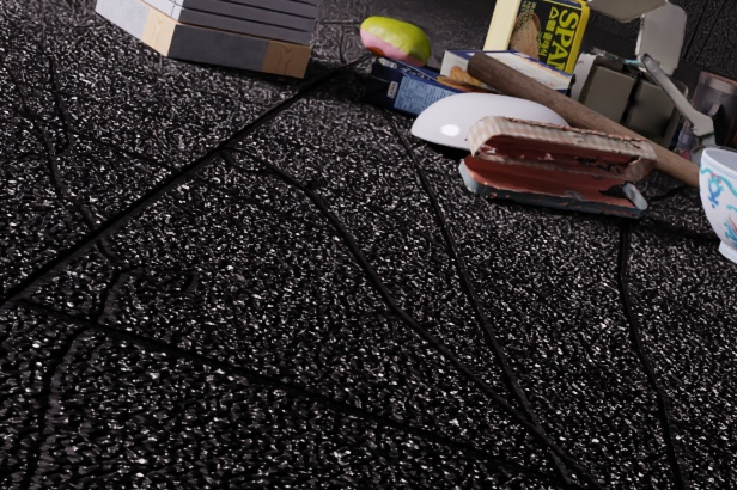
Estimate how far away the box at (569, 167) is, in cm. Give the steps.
Endpoints: (466, 139), (654, 168)
Actual size ~ 15.1 cm
Size in pixels = sqrt((654 - 466)**2 + (168 - 139)**2) = 190 px
Focal length ~ 1100 px
Depth = focal length * actual size / size in pixels = 1100 * 15.1 / 190 = 87.4 cm
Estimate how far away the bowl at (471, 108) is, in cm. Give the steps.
Endpoints: (410, 132), (568, 124)
Actual size ~ 13.8 cm
Size in pixels = sqrt((568 - 410)**2 + (132 - 124)**2) = 158 px
Depth = focal length * actual size / size in pixels = 1100 * 13.8 / 158 = 96.1 cm
